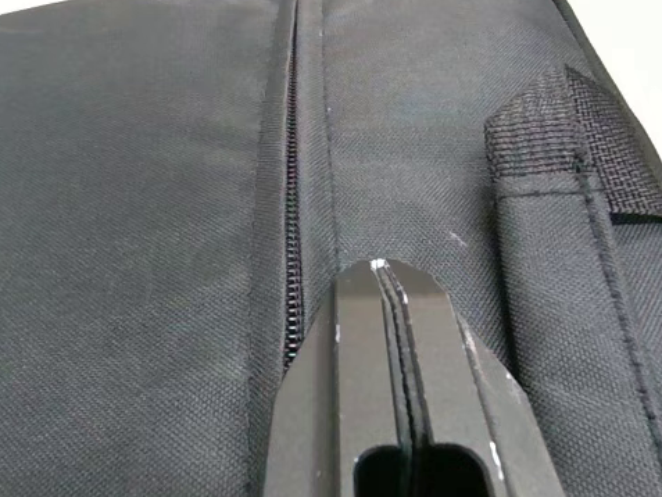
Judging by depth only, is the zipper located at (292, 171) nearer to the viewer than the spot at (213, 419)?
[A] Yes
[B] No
[B]
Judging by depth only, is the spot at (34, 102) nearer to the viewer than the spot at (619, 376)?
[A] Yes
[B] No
[B]
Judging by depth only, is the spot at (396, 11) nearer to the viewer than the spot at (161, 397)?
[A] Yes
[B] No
[B]
